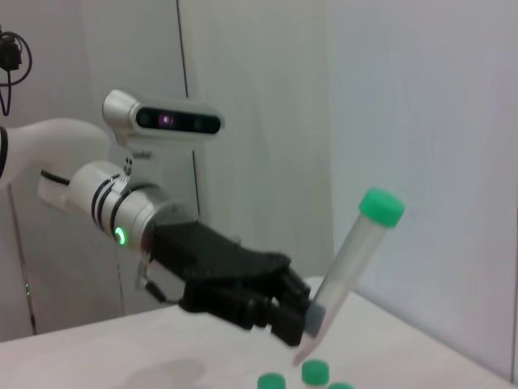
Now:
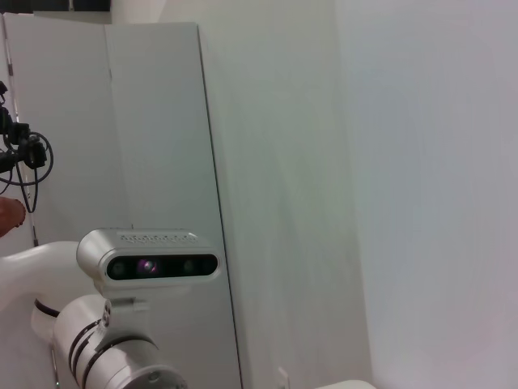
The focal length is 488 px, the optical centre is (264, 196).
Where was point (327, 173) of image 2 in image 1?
[301, 90]
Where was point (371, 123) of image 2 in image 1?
[350, 34]
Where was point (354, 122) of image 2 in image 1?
[333, 34]
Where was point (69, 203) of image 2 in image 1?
[38, 112]
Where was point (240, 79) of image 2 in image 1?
out of view
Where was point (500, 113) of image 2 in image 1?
[468, 24]
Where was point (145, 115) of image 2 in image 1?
[116, 24]
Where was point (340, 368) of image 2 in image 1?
[303, 271]
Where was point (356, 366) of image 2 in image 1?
[318, 269]
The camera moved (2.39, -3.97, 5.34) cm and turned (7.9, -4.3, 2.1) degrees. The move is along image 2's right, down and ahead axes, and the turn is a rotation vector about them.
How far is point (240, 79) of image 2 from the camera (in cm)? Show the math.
Match in image 1: out of view, so can't triangulate
Estimated depth ≈ 136.9 cm
